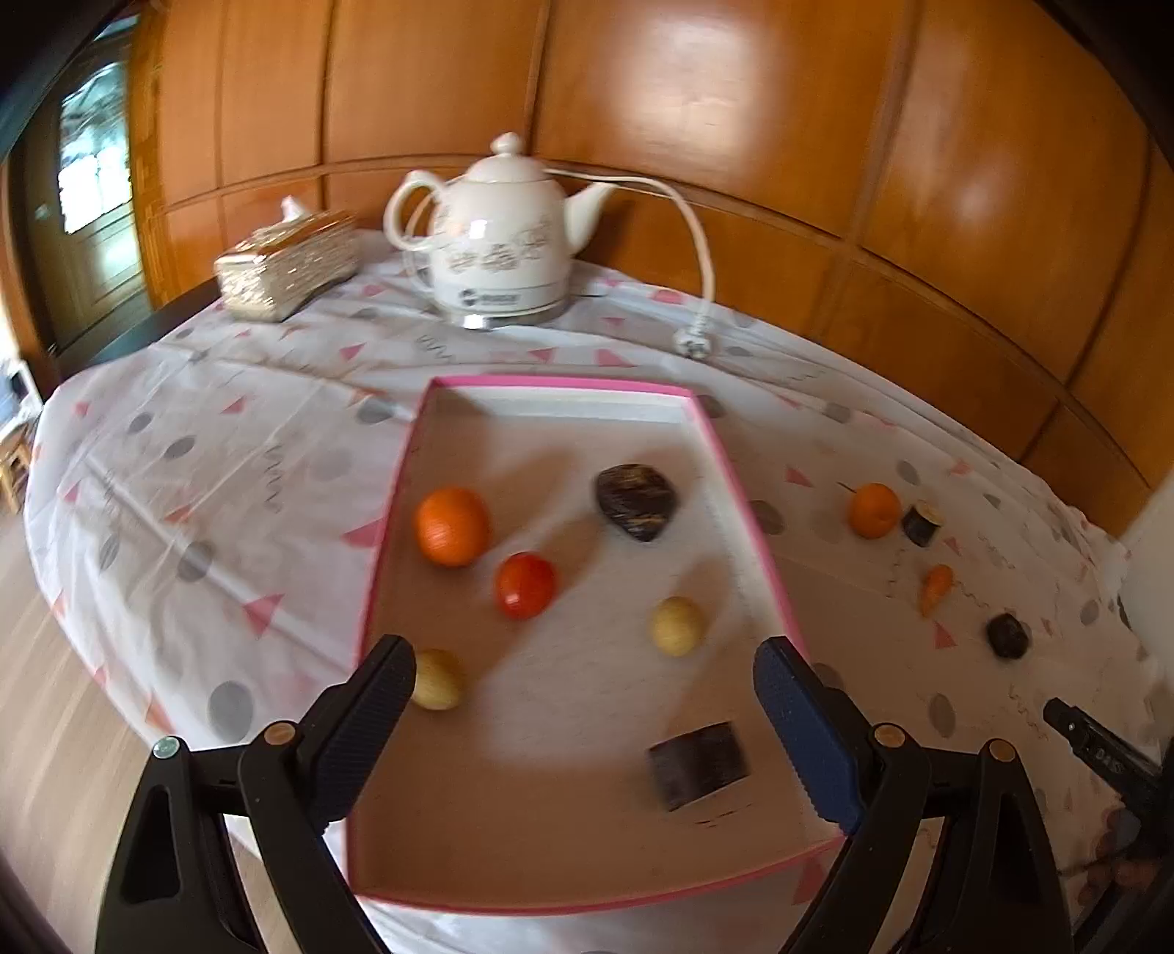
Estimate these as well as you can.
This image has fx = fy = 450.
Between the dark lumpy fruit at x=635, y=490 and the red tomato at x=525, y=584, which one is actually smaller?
the red tomato
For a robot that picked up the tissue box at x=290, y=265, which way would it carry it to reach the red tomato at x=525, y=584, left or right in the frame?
right
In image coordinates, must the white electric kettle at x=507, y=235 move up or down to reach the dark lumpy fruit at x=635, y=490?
down
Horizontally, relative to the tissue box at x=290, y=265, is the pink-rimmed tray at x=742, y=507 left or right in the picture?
right
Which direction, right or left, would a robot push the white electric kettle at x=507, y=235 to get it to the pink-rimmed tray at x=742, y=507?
right
